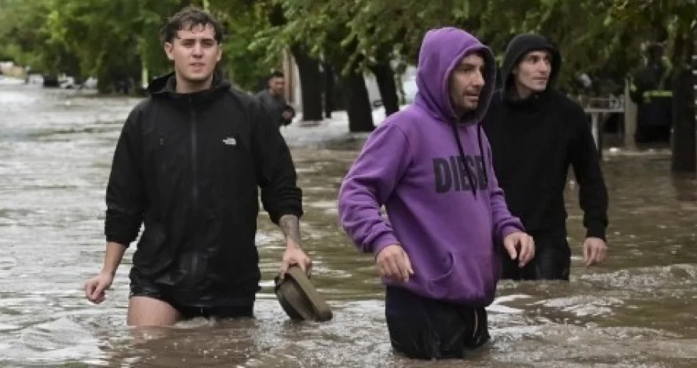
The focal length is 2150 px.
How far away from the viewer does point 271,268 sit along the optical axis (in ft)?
48.2

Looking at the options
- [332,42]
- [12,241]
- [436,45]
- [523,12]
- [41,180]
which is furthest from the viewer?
[332,42]

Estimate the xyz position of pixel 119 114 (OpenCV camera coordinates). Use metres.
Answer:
(-7.15, -2.18, 67.19)

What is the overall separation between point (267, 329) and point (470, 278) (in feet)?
6.53

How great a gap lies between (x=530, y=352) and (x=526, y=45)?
186 cm

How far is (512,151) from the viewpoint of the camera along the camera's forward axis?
11211 mm

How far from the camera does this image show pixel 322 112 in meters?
56.7

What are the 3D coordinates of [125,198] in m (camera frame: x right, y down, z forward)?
(-0.99, 0.06, 9.54)

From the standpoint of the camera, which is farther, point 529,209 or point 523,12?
point 523,12

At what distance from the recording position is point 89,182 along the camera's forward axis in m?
26.2

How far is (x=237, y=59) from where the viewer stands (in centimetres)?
6327

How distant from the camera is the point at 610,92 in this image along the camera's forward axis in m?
34.8

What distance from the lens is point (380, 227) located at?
27.0 feet

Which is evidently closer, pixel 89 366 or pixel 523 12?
pixel 89 366

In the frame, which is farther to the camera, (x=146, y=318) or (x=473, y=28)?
(x=473, y=28)

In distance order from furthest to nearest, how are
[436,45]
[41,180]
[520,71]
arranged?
[41,180] → [520,71] → [436,45]

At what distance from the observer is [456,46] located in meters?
8.41

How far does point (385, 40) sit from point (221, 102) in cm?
1434

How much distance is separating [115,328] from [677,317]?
294 centimetres

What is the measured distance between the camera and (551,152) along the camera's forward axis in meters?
11.2

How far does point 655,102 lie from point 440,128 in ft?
93.3

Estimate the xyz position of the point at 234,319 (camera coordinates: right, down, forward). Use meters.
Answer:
(-0.52, 0.62, 9.75)

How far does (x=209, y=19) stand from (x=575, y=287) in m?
3.76
